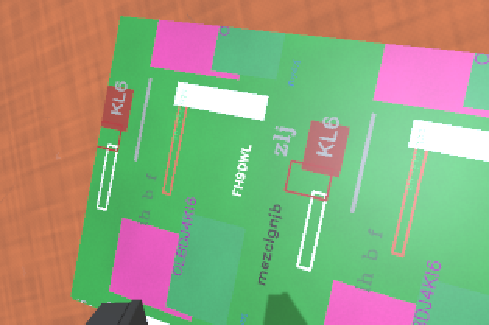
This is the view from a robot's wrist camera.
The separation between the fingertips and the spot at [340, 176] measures 6.1 centimeters.
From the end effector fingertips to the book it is 5.5 centimeters.
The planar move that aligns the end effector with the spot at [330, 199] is 0.6 centimeters right and 0.1 centimeters up.
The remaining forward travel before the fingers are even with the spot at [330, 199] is 5.7 centimeters.
